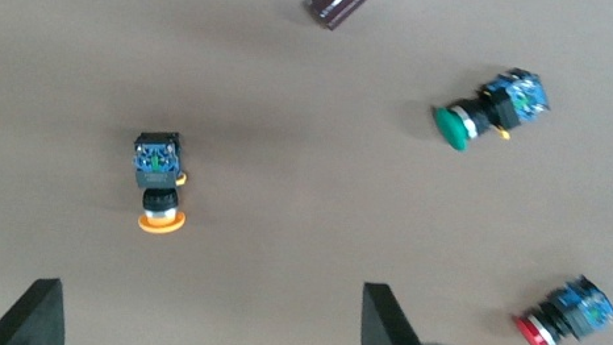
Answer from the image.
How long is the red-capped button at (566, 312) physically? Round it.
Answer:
8 centimeters
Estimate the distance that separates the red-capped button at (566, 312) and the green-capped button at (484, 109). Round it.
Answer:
21 centimeters
